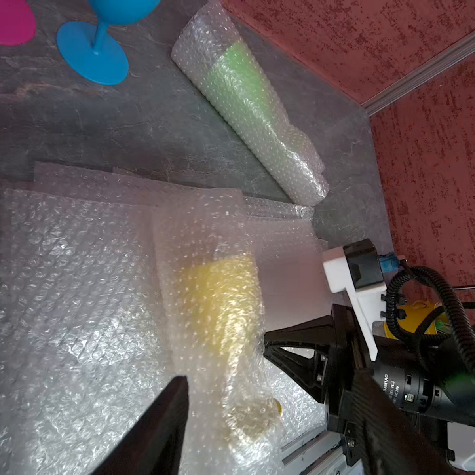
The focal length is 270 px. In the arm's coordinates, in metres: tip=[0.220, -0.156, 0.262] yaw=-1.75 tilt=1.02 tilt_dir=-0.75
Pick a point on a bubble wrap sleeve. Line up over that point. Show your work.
Bubble wrap sleeve: pixel (211, 53)
Going straight down, the gripper lands at: (112, 352)
Error right in the image ≈ 0.044 m
Error up in the image ≈ 0.351 m
Image right, in the arm's axes = (cos(yaw), sin(yaw)) = (cos(-1.75), sin(-1.75)) = (-0.178, -0.984)
Image up, in the arm's axes = (-sin(yaw), cos(yaw)) = (0.984, -0.178)
Move = error right * image right + error up * image up = 0.044 * (-0.178, -0.984) + 0.351 * (0.984, -0.178) = (0.338, -0.106) m
Goal = tip + move = (0.220, -0.156) + (0.338, -0.106) = (0.558, -0.262) m
Distance to move = sqrt(0.338^2 + (-0.106)^2) = 0.354 m
Lined up to begin with (within 0.02 m)? 0.354 >= 0.02, so no
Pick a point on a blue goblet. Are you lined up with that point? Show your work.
Blue goblet: pixel (93, 53)
Going straight down, the gripper lands at: (112, 352)
Error right in the image ≈ -0.075 m
Error up in the image ≈ 0.321 m
Image right, in the arm's axes = (cos(yaw), sin(yaw)) = (cos(-1.75), sin(-1.75)) = (-0.178, -0.984)
Image up, in the arm's axes = (-sin(yaw), cos(yaw)) = (0.984, -0.178)
Move = error right * image right + error up * image up = -0.075 * (-0.178, -0.984) + 0.321 * (0.984, -0.178) = (0.329, 0.017) m
Goal = tip + move = (0.220, -0.156) + (0.329, 0.017) = (0.549, -0.139) m
Distance to move = sqrt(0.329^2 + 0.017^2) = 0.329 m
Lined up (within 0.02 m)? 0.329 >= 0.02, so no
